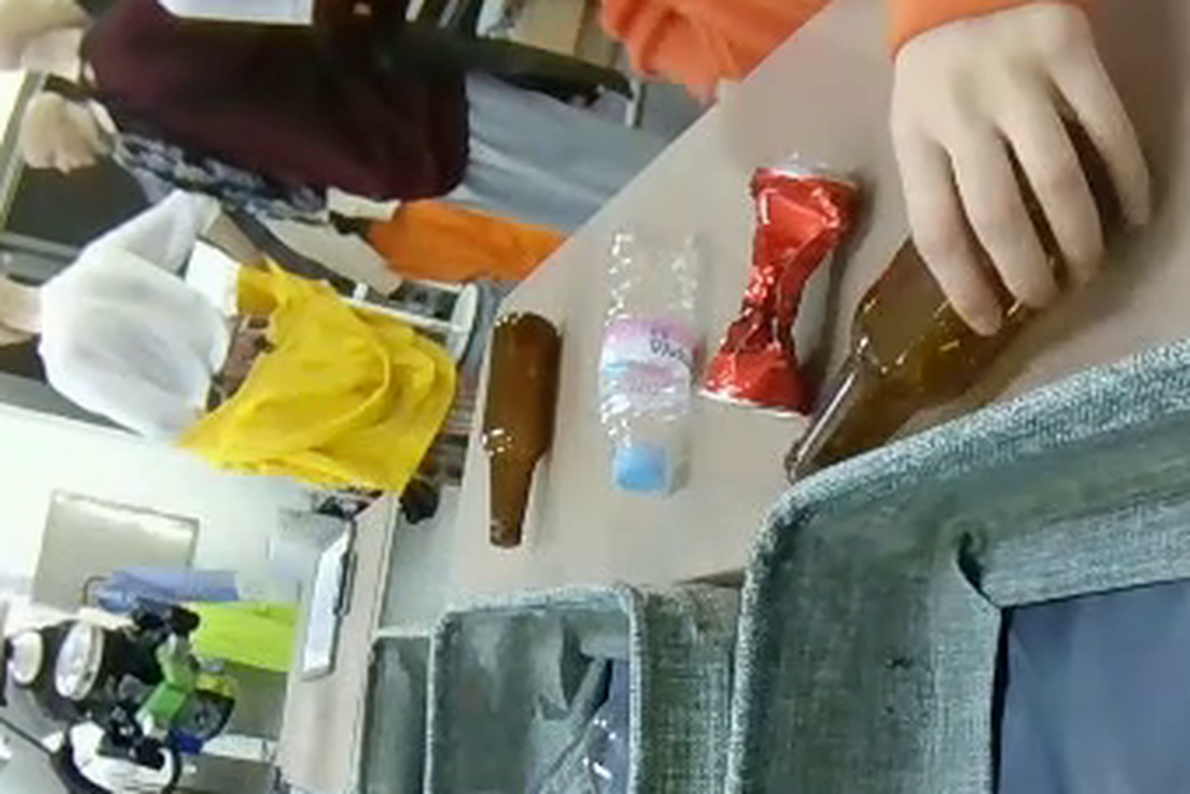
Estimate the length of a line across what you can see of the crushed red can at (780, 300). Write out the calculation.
True size ≈ 11.8 cm
Endpoints: (754, 407), (813, 169)
Size in pixels = √((813 - 754)² + (407 - 169)²) = 245 px
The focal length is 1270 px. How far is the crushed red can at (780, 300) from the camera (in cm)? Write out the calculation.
Depth = focal length × true size / size in pixels = 1270 × 11.8 / 245 = 61.2 cm
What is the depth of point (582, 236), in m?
1.025
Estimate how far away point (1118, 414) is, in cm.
30.1
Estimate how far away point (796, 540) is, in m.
0.434
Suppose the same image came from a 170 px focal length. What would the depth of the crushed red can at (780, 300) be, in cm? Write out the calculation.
Depth = focal length × true size / size in pixels = 170 × 11.8 / 245 = 8.2 cm
